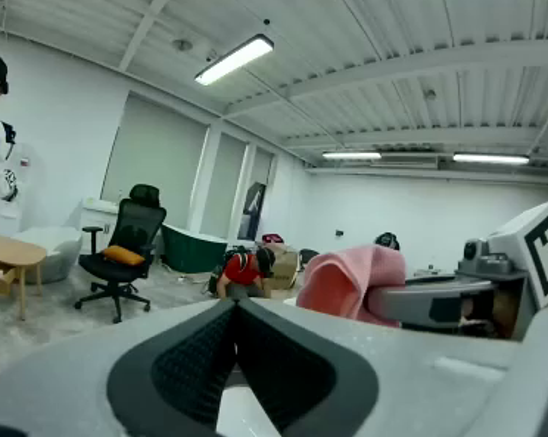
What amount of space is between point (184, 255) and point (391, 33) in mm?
3513

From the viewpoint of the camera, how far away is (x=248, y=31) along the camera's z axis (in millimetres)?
1728

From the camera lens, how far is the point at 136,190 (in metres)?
1.931

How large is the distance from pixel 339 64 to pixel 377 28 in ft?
2.108

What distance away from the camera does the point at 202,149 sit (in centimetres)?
372.3

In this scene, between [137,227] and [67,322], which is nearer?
[67,322]

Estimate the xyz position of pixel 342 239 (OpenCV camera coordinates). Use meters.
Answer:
(1.618, 0.498, 5.297)

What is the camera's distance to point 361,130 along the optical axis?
143.67 inches

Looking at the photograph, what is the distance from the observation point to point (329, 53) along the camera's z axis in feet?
6.341

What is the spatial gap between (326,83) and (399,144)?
2361mm

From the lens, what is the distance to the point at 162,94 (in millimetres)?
2890

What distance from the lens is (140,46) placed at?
1926 millimetres

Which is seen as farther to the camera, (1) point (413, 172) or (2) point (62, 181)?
(1) point (413, 172)

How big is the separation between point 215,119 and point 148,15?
2447 mm

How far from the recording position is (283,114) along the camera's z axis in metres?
3.606

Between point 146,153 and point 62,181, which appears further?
point 146,153

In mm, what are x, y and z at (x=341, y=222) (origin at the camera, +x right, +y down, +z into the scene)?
(1600, 119, 5344)

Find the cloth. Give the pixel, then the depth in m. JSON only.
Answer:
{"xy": [345, 278], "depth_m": 0.167}
